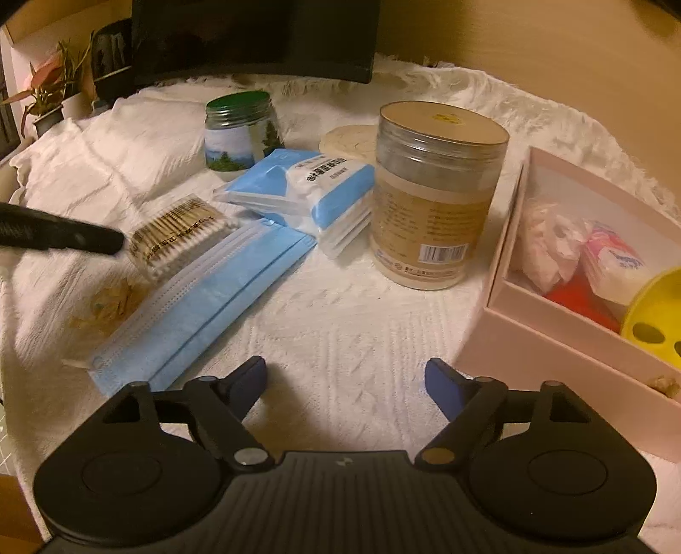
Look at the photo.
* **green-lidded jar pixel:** 242,131
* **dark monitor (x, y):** 256,38
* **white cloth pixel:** 340,323
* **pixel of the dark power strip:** Not visible.
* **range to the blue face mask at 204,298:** 182 millimeters.
